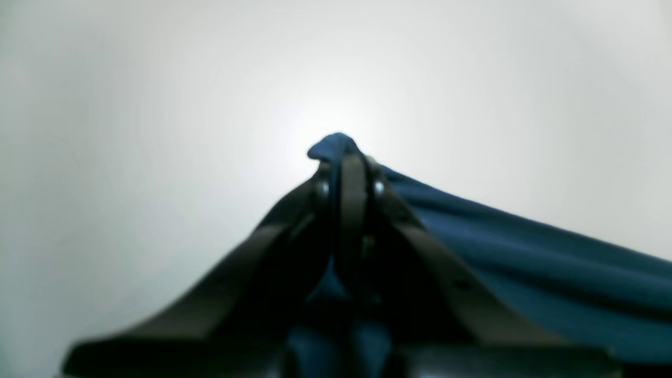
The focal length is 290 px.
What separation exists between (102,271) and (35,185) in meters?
0.06

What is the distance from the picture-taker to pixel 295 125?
0.540 ft

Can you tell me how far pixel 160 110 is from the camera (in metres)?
0.15

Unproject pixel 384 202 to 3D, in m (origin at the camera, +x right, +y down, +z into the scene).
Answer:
(0.014, 0.004, 0.096)

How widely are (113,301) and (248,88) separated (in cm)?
12.5

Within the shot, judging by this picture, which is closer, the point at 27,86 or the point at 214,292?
the point at 214,292

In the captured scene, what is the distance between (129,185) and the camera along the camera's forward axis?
0.14 meters

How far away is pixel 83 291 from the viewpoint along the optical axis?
124 mm

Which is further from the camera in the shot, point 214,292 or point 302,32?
point 302,32

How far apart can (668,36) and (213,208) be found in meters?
0.39

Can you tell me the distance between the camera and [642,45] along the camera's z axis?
0.23m

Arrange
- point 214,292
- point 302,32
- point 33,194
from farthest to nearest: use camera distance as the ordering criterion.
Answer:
point 302,32, point 33,194, point 214,292

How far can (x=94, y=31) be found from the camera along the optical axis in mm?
165

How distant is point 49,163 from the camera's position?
0.454 feet

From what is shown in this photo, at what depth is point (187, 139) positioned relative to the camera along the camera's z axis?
0.499ft

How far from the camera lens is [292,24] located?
0.609 ft

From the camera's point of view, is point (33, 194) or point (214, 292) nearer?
point (214, 292)

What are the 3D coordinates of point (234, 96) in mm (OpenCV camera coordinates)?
(-62, -55, 164)

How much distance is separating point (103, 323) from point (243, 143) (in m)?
0.10

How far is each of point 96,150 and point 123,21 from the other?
8.6 cm

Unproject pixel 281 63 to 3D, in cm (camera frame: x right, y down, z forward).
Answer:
(-3.7, -7.9, 17.6)

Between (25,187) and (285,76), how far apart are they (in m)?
0.14

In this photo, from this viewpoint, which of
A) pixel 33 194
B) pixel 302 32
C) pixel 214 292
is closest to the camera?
pixel 214 292
